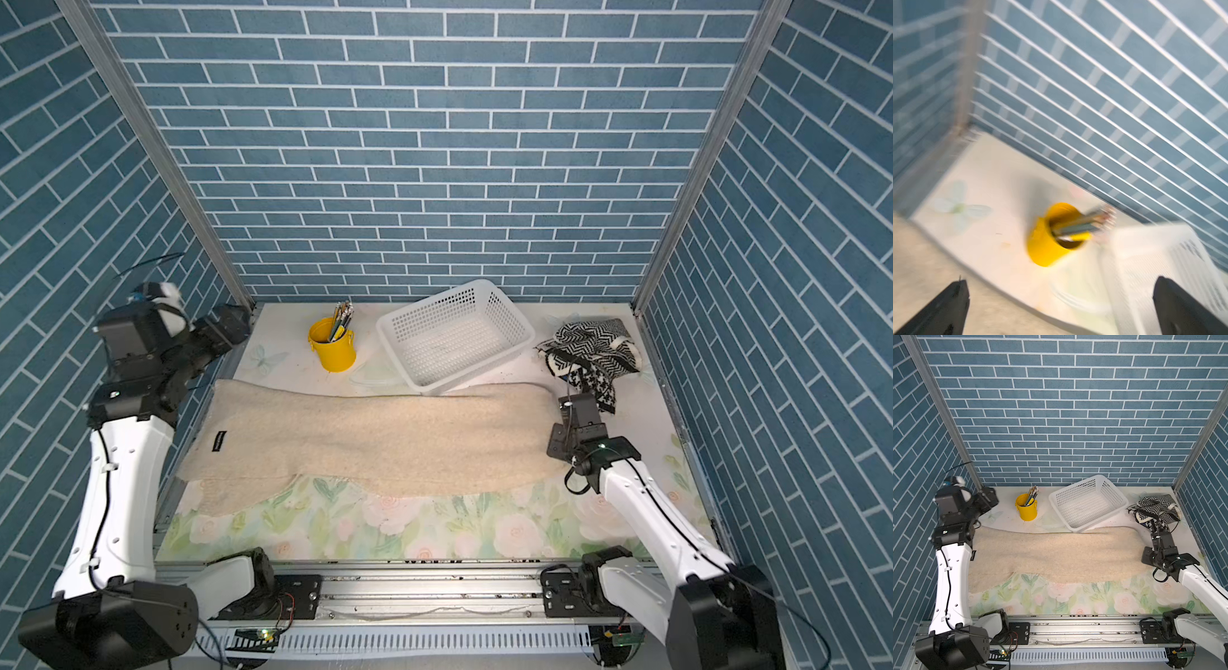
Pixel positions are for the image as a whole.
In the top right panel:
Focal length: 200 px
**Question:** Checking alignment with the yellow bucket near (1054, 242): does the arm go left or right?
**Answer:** left

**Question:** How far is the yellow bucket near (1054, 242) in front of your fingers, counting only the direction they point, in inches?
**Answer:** 8.0

